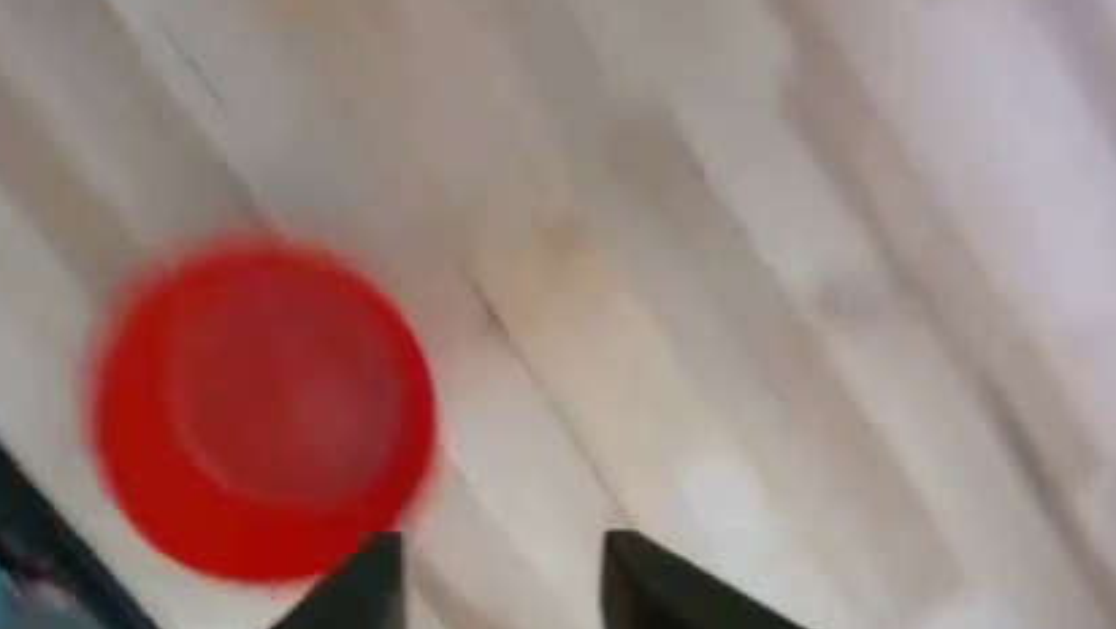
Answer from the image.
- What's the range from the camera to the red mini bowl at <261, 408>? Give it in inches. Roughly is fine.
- 13 inches
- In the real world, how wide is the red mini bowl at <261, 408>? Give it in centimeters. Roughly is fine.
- 12 centimeters
